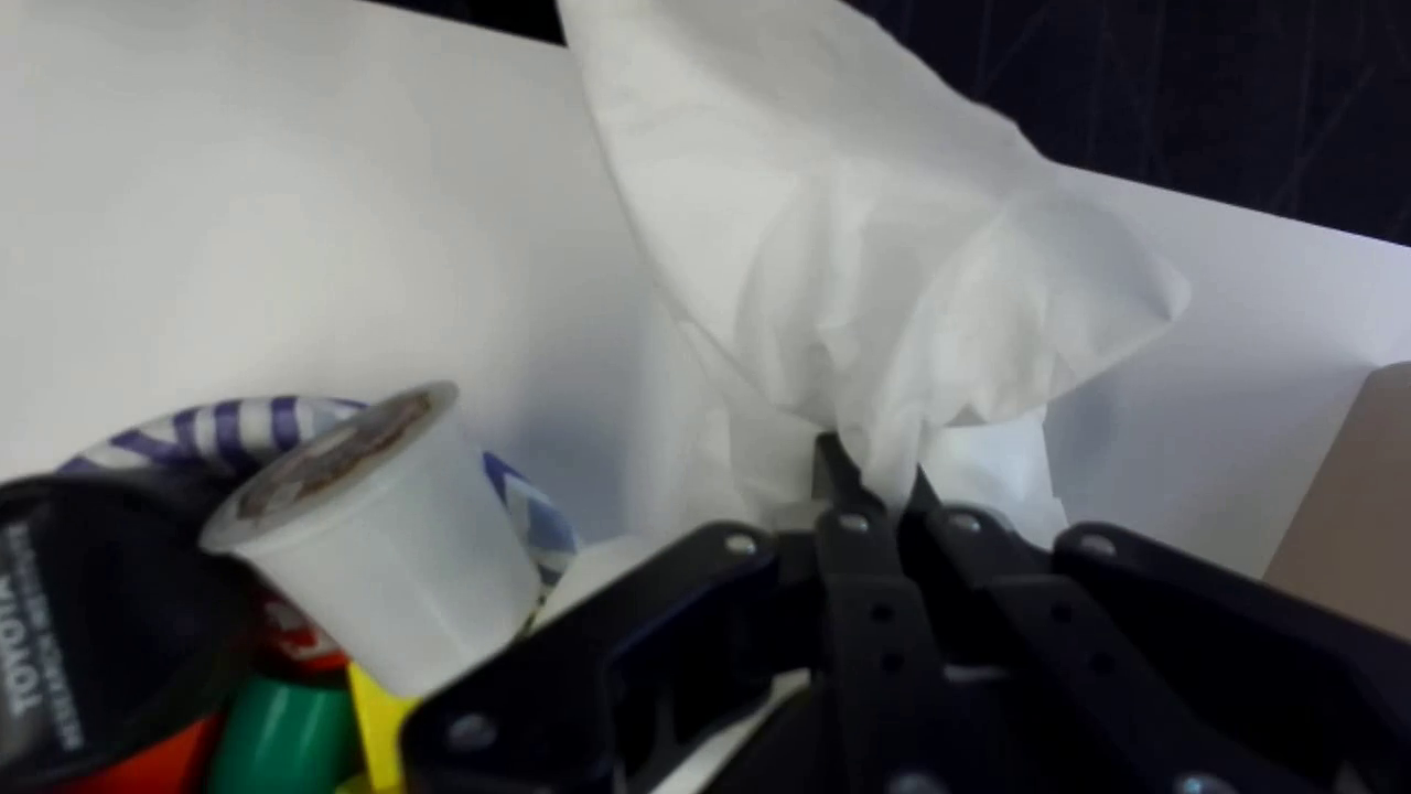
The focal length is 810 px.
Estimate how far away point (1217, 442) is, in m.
0.24
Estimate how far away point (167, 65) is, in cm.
20.4
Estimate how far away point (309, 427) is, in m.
0.17
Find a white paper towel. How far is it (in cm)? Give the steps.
Pixel: (904, 290)
Endpoints: (655, 270), (1172, 270)
Span in the image = 1172 - 655 = 517 px
True span ~ 10.2 cm
Depth = focal length * true span / span in the image = 810 * 10.2 / 517 = 16.0 cm
